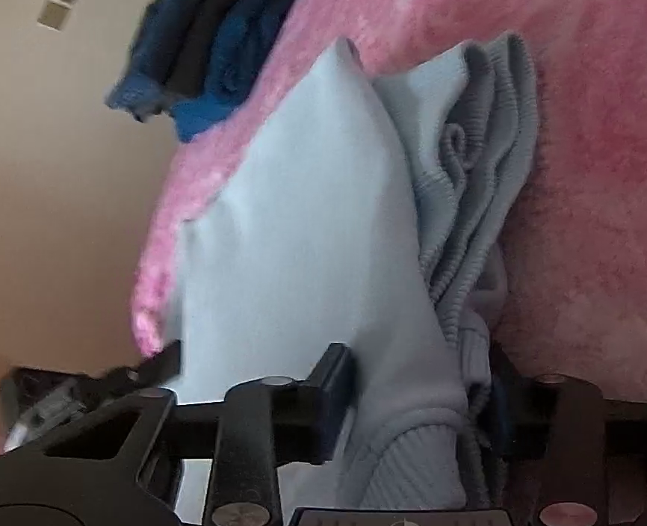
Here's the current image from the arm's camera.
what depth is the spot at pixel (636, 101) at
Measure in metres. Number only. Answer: 0.124
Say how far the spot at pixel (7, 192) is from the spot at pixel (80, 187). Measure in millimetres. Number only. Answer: 258
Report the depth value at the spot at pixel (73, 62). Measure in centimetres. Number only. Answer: 159.5
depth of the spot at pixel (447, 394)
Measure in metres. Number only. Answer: 0.107
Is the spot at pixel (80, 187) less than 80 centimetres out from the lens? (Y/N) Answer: N.
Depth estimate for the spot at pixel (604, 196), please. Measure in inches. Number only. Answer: 5.1
